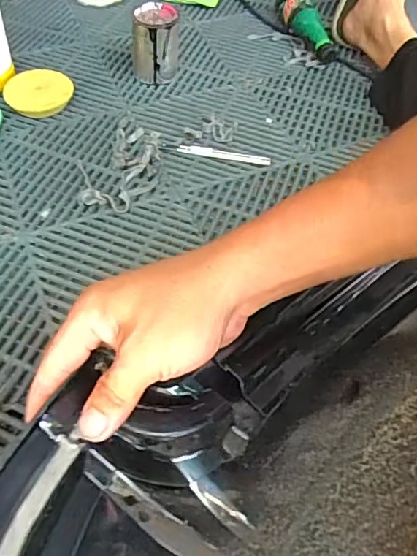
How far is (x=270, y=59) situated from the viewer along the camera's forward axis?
836 millimetres

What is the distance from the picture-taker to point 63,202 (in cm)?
62.8

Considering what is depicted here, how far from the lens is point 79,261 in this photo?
57.9 cm

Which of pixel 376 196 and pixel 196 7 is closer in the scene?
pixel 376 196

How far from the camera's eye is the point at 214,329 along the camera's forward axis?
0.268 meters

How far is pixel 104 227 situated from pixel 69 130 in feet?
0.642

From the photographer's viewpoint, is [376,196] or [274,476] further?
[274,476]

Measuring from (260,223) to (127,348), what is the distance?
0.097 metres

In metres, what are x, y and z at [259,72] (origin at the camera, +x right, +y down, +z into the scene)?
(0.086, -0.343, 0.814)

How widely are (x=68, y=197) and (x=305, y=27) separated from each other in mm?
520

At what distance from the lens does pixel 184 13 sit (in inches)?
35.37

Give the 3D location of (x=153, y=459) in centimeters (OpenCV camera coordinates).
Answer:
(-3.2, 10.3, 30.3)

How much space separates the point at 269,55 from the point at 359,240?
0.674m

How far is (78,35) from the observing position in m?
0.833

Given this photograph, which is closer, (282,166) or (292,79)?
(282,166)

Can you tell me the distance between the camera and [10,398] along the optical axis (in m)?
0.486

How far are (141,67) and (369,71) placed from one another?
38.8cm

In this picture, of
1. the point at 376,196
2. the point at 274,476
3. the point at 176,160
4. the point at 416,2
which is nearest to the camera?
the point at 376,196

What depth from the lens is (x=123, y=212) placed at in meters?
0.620

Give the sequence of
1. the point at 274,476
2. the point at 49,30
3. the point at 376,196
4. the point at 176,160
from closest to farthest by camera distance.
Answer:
1. the point at 376,196
2. the point at 274,476
3. the point at 176,160
4. the point at 49,30

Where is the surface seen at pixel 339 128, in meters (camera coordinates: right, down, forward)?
(0.198, -0.227, 0.754)

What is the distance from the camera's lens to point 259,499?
0.317m

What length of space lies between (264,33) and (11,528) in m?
0.856
